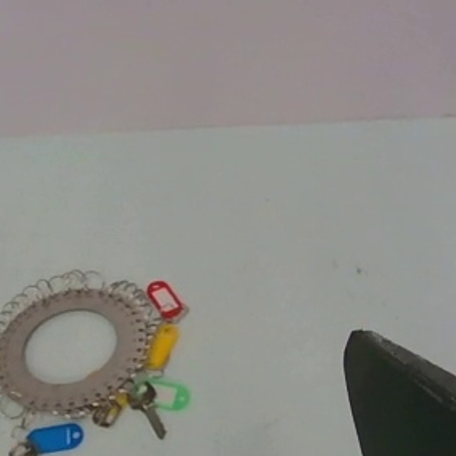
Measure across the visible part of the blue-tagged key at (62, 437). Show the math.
True size ≈ 4.0 cm
Edges: (33, 442), (82, 434)
Size in pixels = √((82 − 33)² + (442 − 434)²) = 50 px
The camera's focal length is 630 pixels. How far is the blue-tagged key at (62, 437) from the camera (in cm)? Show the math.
Distance from the camera = focal length × true size ÷ size in pixels = 630 × 4.0 ÷ 50 = 50.4 cm
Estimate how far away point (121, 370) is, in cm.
53.9
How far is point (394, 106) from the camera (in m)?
0.715
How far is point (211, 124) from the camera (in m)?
0.759
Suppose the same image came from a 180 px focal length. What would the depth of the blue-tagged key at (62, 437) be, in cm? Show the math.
Distance from the camera = focal length × true size ÷ size in pixels = 180 × 4.0 ÷ 50 = 14.4 cm
